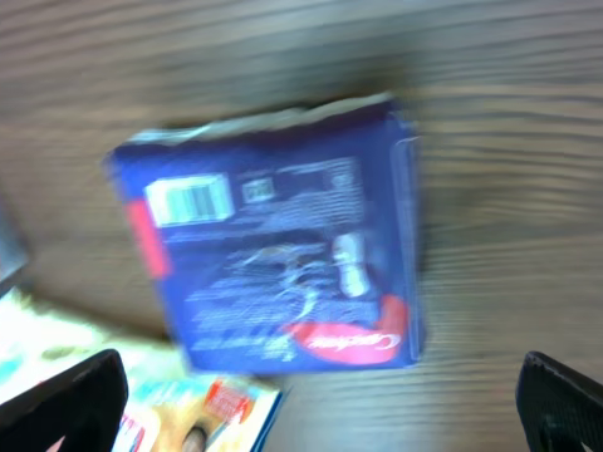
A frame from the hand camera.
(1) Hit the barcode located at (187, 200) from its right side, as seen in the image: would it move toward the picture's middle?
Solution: no
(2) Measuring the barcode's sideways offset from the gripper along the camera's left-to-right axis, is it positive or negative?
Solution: negative
